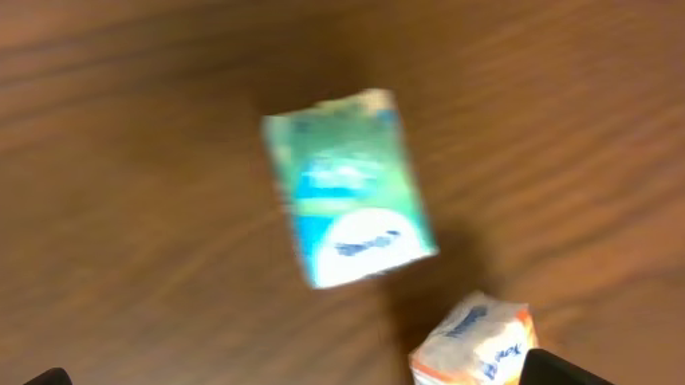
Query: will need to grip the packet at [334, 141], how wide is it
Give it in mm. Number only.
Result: 54
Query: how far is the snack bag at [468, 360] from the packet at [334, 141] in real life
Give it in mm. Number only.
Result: 105
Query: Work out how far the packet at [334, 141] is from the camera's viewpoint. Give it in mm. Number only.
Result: 176
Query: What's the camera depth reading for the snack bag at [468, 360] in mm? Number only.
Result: 177
